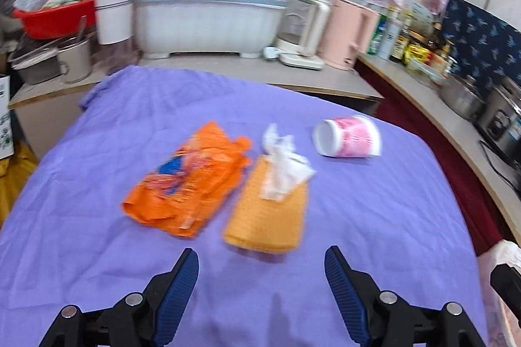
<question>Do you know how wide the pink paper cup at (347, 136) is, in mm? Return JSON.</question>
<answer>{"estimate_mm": 59}</answer>
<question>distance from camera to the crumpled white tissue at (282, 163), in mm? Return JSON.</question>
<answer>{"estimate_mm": 270}</answer>
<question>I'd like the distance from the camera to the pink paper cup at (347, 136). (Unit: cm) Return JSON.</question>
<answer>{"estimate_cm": 31.2}</answer>
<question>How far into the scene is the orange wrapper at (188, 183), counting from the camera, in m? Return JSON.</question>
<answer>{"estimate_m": 0.230}</answer>
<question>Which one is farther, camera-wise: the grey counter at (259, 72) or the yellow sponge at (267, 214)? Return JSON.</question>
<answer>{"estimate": "grey counter"}</answer>
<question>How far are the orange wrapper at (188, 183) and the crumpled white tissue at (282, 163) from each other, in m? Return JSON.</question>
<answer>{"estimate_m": 0.106}</answer>
